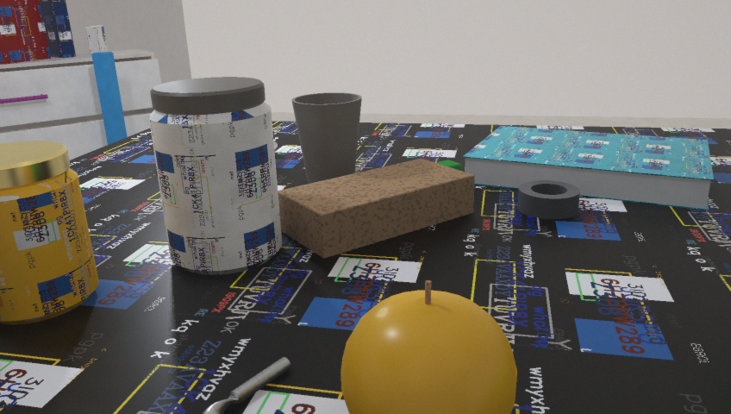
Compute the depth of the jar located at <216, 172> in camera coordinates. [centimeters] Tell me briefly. The jar located at <216, 172> sits 41.3 centimetres from the camera.
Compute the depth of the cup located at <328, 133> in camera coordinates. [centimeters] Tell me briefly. The cup located at <328, 133> sits 60.6 centimetres from the camera.
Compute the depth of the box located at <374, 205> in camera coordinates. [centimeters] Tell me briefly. The box located at <374, 205> sits 47.9 centimetres from the camera.
